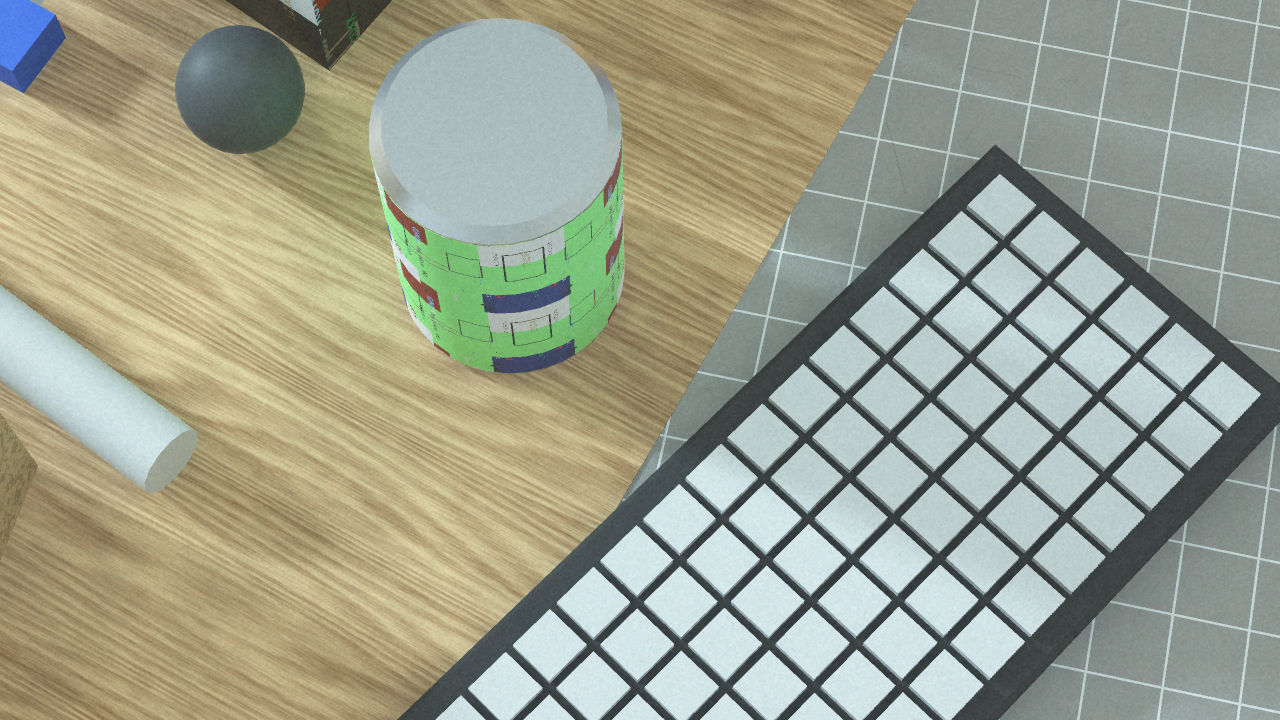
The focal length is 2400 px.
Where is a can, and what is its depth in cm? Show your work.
Pixel: (502, 192)
Opposite edges: (381, 200), (622, 192)
Size in the image = √((622 − 381)² + (200 − 192)²) = 241 px
Actual size ≈ 7.1 cm
Depth = focal length × actual size ÷ size in the image = 2400 × 7.1 ÷ 241 = 70.7 cm
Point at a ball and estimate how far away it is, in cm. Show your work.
Pixel: (239, 89)
Opposite edges: (175, 89), (304, 89)
Size in the image = 304 − 175 = 129 px
Actual size ≈ 4.2 cm
Depth = focal length × actual size ÷ size in the image = 2400 × 4.2 ÷ 129 = 78.1 cm
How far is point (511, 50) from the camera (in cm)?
70.7
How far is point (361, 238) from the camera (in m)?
0.81
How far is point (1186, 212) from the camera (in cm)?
80.9
